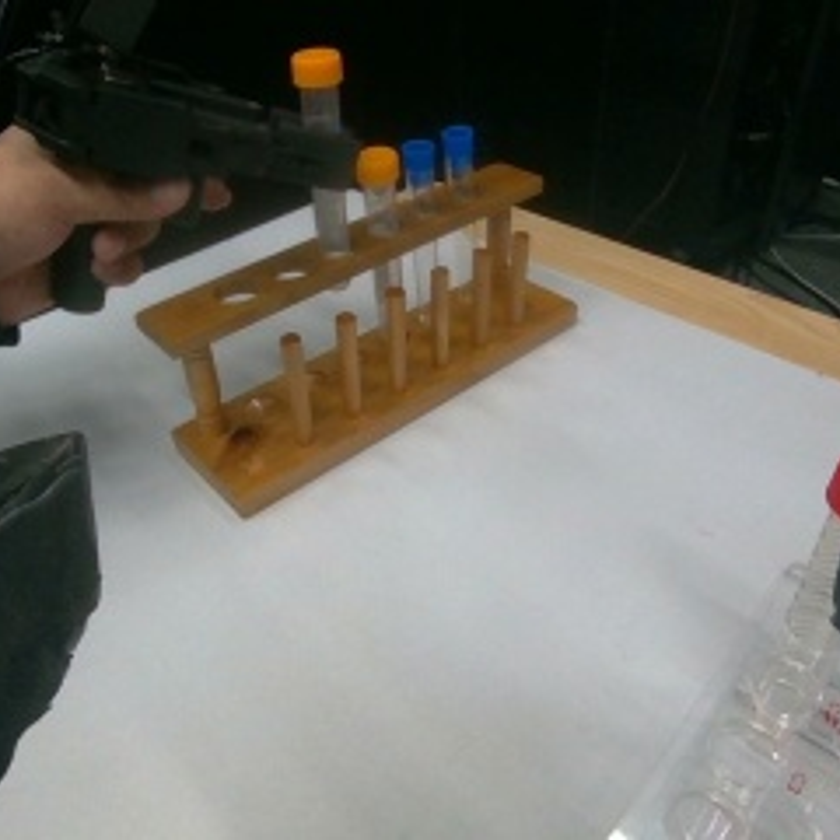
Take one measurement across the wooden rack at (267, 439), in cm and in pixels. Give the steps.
Real size ≈ 19.2 cm
Edges: (197, 411), (525, 272)
Apparent size = √((525 − 197)² + (411 − 272)²) = 356 px
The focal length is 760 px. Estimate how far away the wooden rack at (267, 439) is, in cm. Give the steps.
Distance = focal length × real size / apparent size = 760 × 19.2 / 356 = 41.0 cm
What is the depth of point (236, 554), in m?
0.338
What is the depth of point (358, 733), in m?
0.270
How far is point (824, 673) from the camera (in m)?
0.202
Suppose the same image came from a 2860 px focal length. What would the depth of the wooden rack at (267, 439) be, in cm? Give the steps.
Distance = focal length × real size / apparent size = 2860 × 19.2 / 356 = 154.2 cm
